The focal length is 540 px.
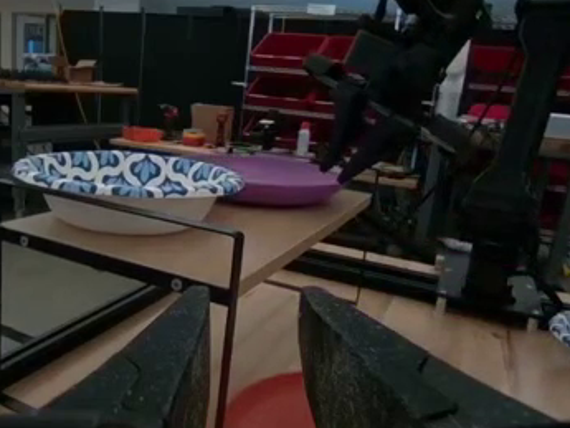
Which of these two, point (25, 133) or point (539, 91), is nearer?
point (539, 91)

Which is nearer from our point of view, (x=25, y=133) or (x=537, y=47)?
(x=537, y=47)

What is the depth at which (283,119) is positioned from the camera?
3.706m

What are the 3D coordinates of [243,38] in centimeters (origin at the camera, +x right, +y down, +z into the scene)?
(-31.4, -128.3, 393.6)

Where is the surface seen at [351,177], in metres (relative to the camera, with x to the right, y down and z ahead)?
(0.063, -0.036, 0.548)

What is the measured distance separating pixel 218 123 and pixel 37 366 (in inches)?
120.23

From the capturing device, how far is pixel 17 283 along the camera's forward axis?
2526 millimetres

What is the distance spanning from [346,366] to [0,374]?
1.374 ft

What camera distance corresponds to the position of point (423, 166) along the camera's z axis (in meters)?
2.798

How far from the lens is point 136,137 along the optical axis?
330.9 cm

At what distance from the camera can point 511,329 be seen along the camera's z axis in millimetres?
702

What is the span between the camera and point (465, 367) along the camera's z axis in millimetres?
580

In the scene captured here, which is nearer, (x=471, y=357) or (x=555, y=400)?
(x=555, y=400)

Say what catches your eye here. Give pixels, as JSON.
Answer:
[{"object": "blue-rimmed white plate", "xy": [128, 184]}]

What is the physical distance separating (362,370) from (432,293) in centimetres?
71.4

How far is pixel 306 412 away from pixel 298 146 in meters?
2.881

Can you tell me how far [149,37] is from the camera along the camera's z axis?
155.93 inches

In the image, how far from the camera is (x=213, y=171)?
1.569 ft
